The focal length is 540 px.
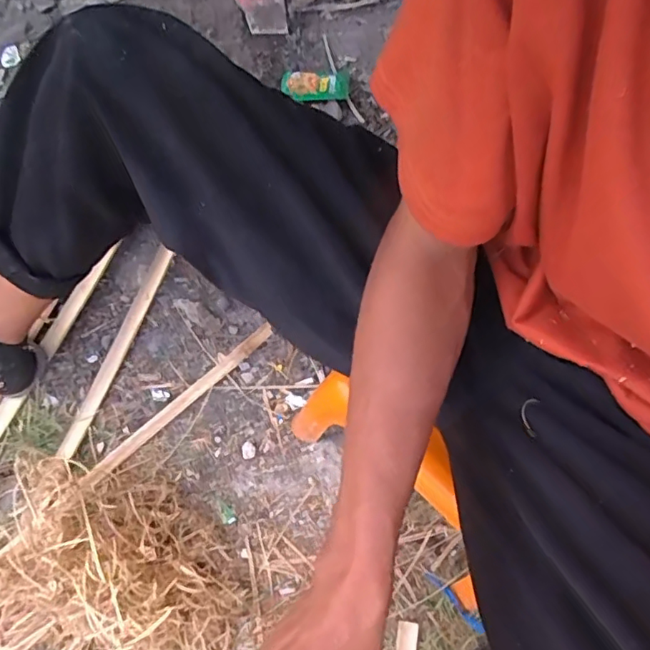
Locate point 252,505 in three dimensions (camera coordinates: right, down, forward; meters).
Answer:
(-0.091, 0.224, 0.668)

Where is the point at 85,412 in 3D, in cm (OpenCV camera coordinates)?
(-31.5, 11.5, 70.6)

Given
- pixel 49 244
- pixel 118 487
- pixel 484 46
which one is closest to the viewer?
pixel 484 46

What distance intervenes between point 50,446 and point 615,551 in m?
0.636

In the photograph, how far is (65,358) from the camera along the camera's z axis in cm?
74.1

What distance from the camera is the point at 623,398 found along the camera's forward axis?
1.125 feet

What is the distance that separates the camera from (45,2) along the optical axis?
1.011 meters

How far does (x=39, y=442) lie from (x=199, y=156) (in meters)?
0.467

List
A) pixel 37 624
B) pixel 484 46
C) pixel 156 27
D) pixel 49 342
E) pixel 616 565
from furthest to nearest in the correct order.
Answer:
pixel 49 342 → pixel 37 624 → pixel 156 27 → pixel 616 565 → pixel 484 46

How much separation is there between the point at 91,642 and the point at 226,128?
19.90 inches

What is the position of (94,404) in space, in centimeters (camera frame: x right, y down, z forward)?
(-30.6, 10.5, 71.1)

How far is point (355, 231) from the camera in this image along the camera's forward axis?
45.5cm

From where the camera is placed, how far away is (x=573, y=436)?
367 mm

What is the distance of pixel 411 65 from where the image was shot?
0.299 m

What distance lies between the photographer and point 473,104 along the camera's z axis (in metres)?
0.258

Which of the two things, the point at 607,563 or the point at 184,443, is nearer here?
the point at 607,563

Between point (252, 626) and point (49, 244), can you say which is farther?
point (252, 626)

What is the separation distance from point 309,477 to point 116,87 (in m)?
0.488

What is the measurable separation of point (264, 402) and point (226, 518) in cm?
15.5

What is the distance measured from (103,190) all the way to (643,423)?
44.9 centimetres

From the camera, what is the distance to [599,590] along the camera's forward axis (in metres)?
0.302

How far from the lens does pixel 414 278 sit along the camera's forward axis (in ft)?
1.124

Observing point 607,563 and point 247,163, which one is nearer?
point 607,563
